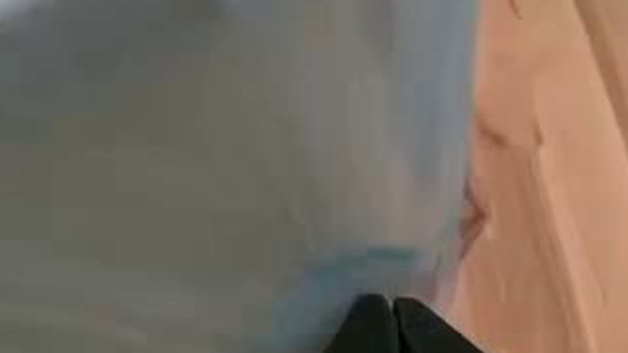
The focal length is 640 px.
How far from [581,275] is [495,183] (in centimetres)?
7.4

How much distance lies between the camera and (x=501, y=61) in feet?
1.400

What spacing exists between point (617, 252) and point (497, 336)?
8.2 centimetres

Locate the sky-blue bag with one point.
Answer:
(346, 279)

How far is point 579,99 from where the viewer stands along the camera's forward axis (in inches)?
15.61

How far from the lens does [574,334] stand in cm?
30.7

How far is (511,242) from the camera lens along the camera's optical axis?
345mm

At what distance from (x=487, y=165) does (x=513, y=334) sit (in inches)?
4.26

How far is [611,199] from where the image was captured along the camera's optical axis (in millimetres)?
350

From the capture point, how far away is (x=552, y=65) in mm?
416

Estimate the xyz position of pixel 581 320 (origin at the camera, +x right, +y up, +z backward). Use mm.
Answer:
(136, -73, -311)

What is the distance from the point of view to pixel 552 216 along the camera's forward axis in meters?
0.350

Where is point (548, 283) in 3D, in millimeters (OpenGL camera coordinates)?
(124, -56, -326)

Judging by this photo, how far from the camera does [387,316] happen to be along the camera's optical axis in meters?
0.095
